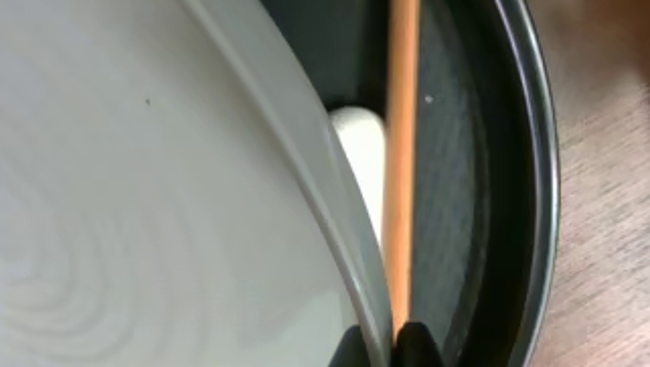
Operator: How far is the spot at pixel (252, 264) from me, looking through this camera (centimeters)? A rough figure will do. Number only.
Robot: 12
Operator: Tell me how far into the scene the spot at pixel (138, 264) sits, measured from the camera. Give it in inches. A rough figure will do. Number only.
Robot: 5
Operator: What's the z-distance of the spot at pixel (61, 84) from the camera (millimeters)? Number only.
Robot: 120
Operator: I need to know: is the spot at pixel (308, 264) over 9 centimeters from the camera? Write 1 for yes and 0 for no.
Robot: 1
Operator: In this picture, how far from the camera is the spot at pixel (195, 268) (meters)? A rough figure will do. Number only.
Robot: 0.13
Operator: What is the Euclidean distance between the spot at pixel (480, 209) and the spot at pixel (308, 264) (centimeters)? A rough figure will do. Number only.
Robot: 12
